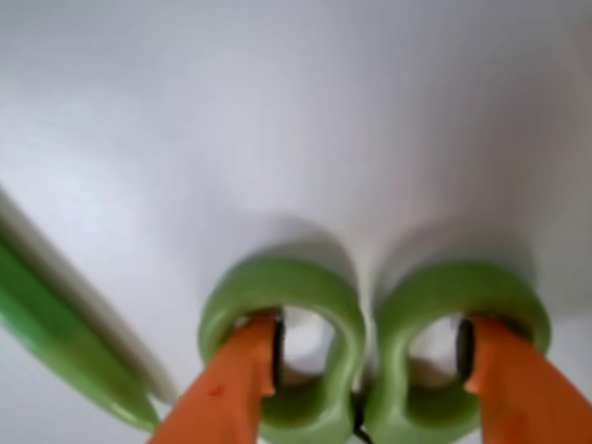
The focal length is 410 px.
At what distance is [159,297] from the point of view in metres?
0.07

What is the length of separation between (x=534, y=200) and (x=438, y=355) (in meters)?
0.03

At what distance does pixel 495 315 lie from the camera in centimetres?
6.0

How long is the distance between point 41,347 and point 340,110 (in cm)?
5.6

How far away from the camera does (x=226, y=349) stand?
0.207 feet

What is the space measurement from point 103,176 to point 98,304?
2.3cm

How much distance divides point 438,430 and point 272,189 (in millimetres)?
51

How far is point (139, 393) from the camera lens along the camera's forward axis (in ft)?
0.24

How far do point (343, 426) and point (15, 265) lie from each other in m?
0.06

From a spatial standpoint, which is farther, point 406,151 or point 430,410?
point 430,410

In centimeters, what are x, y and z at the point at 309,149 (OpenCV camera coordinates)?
(0.2, -0.9, 5.1)

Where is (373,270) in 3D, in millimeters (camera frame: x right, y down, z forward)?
(12, 7, 61)

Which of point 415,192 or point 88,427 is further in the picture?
point 88,427

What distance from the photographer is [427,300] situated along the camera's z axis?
5.8 centimetres

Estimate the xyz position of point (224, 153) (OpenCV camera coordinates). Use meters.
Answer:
(-0.009, -0.009, 0.052)

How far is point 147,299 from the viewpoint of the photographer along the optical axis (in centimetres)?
6.5

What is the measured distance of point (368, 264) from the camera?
0.197 ft

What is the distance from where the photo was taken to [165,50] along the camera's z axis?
46 mm

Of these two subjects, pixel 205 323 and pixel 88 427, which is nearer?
pixel 205 323

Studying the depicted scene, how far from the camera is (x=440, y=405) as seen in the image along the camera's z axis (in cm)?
7.2
